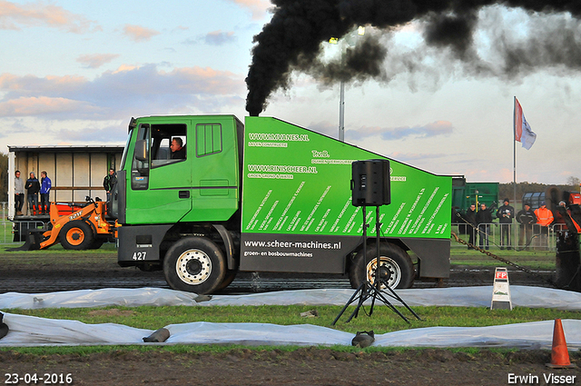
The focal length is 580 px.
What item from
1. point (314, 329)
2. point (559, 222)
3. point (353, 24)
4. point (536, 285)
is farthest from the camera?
point (559, 222)

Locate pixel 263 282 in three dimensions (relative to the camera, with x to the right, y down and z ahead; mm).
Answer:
(-589, 1956, 12828)

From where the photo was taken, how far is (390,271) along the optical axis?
392 inches

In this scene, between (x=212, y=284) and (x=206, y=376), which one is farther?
(x=212, y=284)

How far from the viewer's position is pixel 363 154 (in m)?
9.84

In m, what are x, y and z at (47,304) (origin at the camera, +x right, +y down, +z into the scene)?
(-3.60, 1.66, 8.66)

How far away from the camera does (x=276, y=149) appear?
10008 mm

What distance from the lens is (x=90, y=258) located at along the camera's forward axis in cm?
1725

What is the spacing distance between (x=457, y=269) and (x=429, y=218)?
5.98m

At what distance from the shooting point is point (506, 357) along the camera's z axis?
5.59 m

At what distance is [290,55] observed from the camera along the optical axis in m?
16.4

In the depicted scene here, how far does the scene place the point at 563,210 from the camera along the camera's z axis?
471 inches

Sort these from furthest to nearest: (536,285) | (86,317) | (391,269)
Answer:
(536,285), (391,269), (86,317)

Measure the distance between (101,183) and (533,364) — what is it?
2070cm

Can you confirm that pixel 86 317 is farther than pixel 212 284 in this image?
No

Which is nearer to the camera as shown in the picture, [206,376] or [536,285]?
[206,376]

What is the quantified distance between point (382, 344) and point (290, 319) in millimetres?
1830

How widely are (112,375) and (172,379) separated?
549 mm

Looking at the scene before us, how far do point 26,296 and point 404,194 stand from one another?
6.21 m

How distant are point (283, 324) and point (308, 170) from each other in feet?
11.3

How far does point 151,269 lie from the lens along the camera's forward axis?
1098 centimetres

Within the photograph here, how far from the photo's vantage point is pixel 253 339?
20.0 ft

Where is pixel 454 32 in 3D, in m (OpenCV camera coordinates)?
(4.51, -4.42, 16.06)
